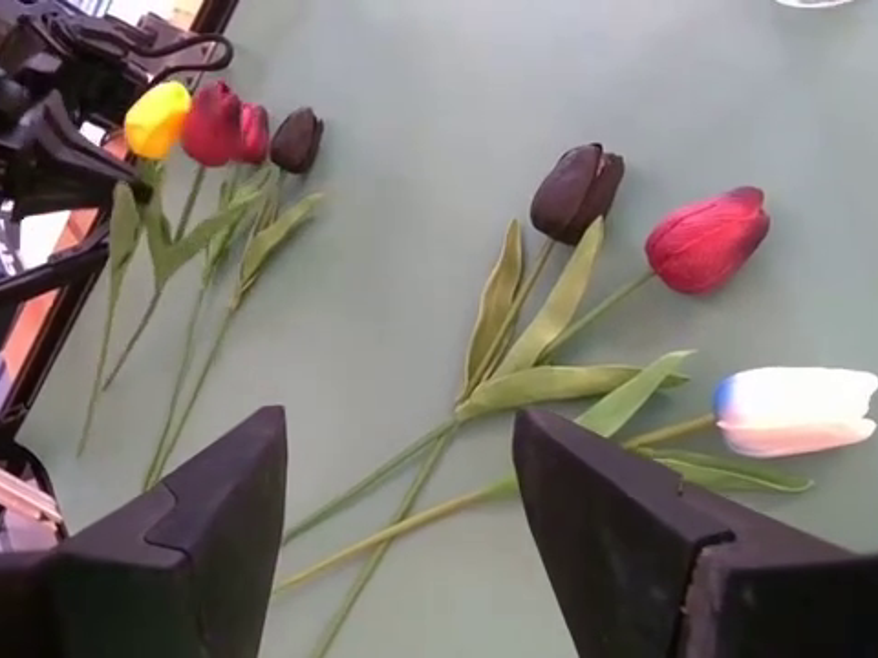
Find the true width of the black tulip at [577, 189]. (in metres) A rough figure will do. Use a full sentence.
The black tulip at [577, 189] is roughly 0.03 metres across.
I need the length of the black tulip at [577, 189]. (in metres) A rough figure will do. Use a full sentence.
Measured end to end, the black tulip at [577, 189] is approximately 0.05 metres.
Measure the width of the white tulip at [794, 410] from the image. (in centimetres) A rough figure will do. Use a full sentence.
Side to side, the width of the white tulip at [794, 410] is about 3 centimetres.
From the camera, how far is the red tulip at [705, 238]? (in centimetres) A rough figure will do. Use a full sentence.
The red tulip at [705, 238] lies at roughly 23 centimetres from the camera.
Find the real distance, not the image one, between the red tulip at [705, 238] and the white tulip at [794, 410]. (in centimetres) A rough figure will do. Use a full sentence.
The Euclidean distance from the red tulip at [705, 238] to the white tulip at [794, 410] measures 7 centimetres.
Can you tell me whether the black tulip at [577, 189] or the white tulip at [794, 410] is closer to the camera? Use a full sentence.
Of the white tulip at [794, 410] and the black tulip at [577, 189], the one nearer the lens is the white tulip.
